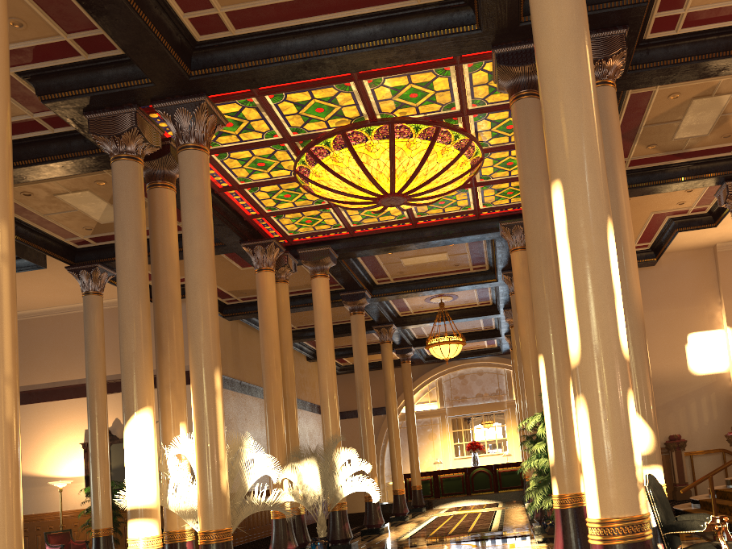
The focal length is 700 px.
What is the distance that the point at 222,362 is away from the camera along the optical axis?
18.4 m

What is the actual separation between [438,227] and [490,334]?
1145 cm

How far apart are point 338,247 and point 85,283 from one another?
15.8ft

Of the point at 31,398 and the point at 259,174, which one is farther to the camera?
the point at 31,398

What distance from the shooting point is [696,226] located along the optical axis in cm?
1484

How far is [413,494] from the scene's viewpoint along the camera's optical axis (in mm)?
23718

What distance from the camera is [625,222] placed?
7.56 metres

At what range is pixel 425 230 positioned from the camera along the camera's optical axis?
14.3m

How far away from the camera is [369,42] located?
8.16 metres

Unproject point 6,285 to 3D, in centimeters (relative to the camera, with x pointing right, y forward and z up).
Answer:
(-237, 499, -10)

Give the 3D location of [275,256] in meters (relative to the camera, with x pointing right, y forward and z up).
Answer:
(-1.69, 13.68, 0.30)

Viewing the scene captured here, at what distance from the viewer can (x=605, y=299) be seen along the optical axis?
13.2 ft

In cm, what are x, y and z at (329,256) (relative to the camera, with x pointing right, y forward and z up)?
(-70, 1410, 32)

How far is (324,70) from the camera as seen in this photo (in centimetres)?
849

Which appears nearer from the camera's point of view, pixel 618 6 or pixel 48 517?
pixel 618 6

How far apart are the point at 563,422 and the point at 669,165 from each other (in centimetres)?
696

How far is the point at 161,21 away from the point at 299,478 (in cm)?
768

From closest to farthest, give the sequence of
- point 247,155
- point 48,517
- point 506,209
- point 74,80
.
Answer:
point 74,80, point 247,155, point 506,209, point 48,517

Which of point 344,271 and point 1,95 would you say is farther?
point 344,271

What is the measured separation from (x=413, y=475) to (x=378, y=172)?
15.8m

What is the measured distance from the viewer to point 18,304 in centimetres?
1778

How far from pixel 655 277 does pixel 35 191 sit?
45.8ft

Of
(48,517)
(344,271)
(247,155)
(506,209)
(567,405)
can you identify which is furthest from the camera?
(48,517)
